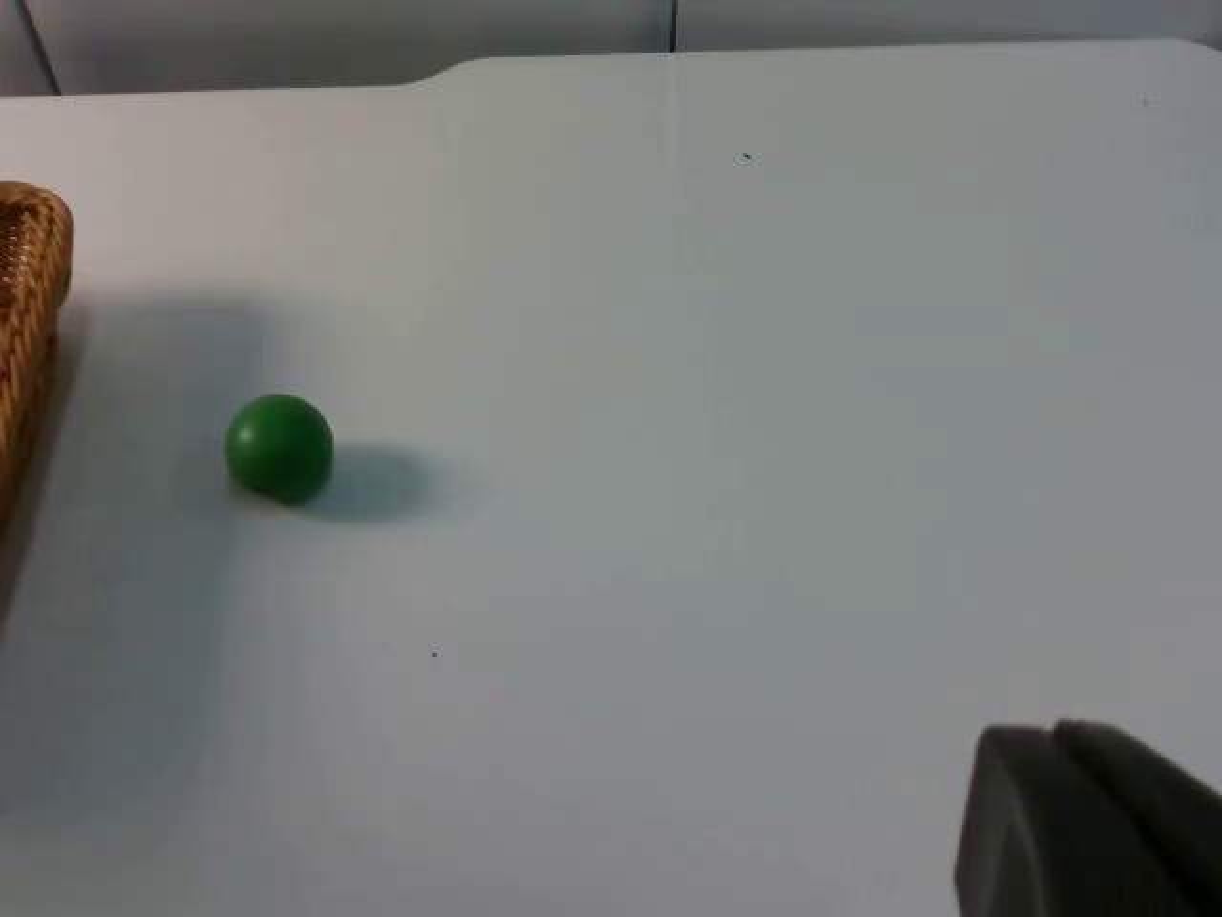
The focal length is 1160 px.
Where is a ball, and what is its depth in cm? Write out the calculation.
Location: (279, 449)
Endpoints: (279, 394), (279, 503)
Span in pixels = 503 - 394 = 109 px
True span ≈ 4.4 cm
Distance from the camera = focal length * true span / span in pixels = 1160 * 4.4 / 109 = 46.8 cm
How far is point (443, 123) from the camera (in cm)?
68.9
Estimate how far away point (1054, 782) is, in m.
0.103
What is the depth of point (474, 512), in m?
0.488
